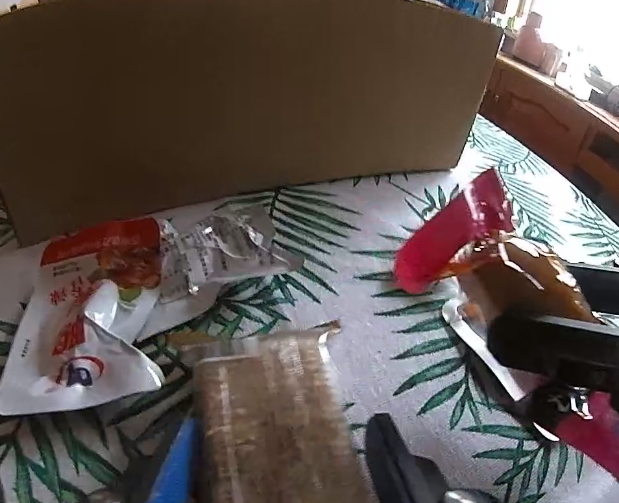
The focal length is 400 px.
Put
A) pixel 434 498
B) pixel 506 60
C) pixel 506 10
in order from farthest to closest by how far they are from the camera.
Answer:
1. pixel 506 10
2. pixel 506 60
3. pixel 434 498

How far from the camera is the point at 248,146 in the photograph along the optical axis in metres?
0.207

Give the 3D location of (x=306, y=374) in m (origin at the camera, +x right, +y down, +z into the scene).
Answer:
(-0.001, 0.038, 0.119)

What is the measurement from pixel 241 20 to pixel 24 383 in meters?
0.171

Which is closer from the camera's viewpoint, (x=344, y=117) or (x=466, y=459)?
(x=466, y=459)

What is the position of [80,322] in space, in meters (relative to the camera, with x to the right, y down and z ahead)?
(-0.082, 0.023, 0.124)

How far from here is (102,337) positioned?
0.124 meters

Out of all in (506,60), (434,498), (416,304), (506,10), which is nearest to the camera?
(434,498)

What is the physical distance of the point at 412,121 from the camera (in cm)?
24.6

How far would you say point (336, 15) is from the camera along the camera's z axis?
0.172 metres

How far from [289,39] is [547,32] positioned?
5.558ft

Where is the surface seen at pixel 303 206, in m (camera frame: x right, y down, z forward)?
(-0.003, -0.026, 0.228)

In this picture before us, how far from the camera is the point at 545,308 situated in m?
0.107

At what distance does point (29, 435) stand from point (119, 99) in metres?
0.143

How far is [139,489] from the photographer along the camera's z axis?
6.8cm

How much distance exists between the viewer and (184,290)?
0.501 feet

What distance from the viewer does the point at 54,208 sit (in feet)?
0.564

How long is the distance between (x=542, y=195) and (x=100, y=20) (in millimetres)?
344

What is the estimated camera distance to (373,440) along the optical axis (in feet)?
0.323

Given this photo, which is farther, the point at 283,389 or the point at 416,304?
the point at 416,304

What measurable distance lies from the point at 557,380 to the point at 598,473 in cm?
7.5

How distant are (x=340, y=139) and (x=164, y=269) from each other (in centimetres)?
13.2
